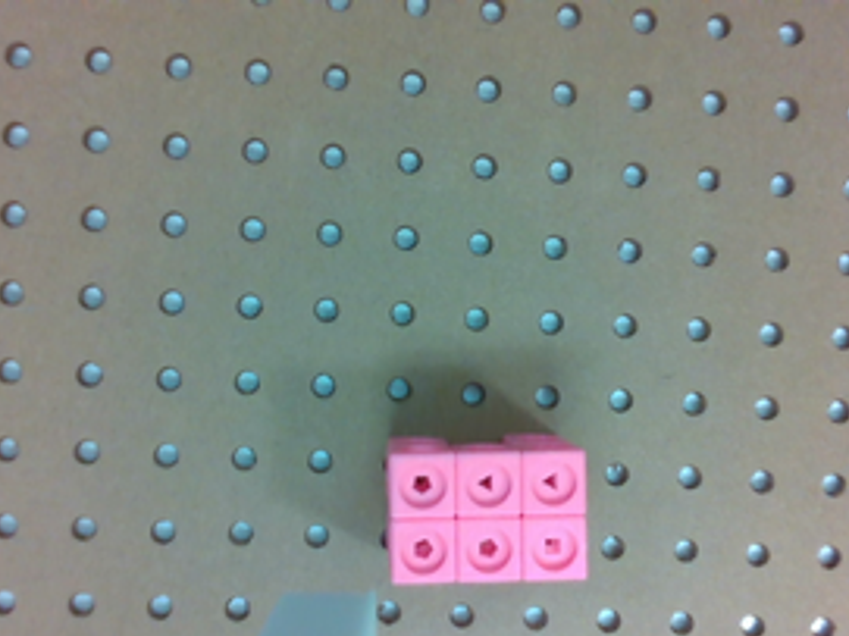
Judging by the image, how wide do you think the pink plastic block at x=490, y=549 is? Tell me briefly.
0.019 m

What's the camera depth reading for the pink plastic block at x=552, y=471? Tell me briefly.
0.288 m, roughly.

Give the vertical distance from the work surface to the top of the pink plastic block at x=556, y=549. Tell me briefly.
It reaches 0.041 m.

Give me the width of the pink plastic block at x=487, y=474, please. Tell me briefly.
It measures about 0.018 m.

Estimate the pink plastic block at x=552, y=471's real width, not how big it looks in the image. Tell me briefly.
Approximately 0.018 m.

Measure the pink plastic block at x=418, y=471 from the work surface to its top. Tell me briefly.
I'd say 0.041 m.

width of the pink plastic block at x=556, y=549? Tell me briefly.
Roughly 0.019 m.

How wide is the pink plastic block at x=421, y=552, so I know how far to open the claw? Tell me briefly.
About 0.020 m.

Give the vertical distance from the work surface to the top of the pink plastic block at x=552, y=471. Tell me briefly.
It reaches 0.041 m.

